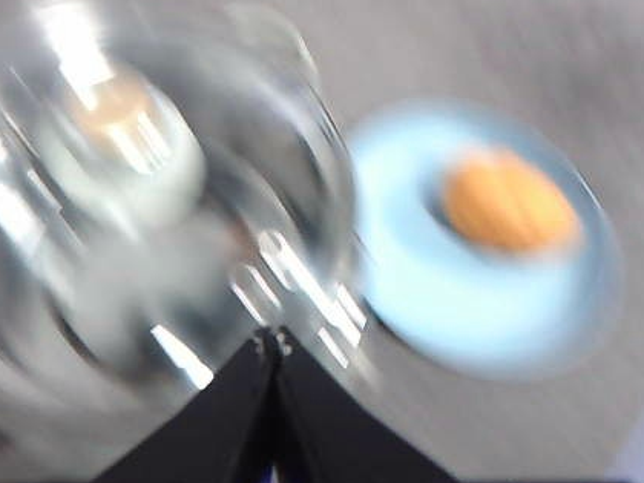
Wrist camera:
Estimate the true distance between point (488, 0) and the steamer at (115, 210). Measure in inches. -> 18.5 in
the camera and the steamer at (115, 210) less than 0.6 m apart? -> yep
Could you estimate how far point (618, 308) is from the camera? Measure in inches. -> 20.2 in
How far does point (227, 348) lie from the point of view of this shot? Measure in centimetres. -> 43.4 cm
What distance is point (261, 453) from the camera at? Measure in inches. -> 4.3 in
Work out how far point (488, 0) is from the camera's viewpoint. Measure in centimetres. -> 66.0 cm
